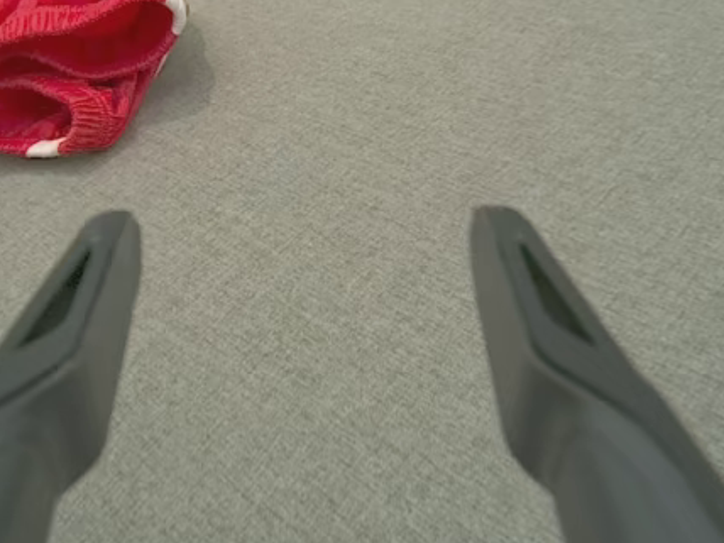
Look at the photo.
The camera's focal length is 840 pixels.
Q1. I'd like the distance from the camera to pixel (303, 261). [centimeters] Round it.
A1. around 29 centimeters

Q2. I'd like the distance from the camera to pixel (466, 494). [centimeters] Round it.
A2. around 22 centimeters

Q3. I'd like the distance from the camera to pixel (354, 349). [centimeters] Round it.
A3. around 26 centimeters

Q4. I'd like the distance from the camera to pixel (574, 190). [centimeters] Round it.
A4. around 29 centimeters

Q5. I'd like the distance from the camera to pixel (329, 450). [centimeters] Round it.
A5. around 23 centimeters

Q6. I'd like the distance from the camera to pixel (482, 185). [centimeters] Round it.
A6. around 30 centimeters

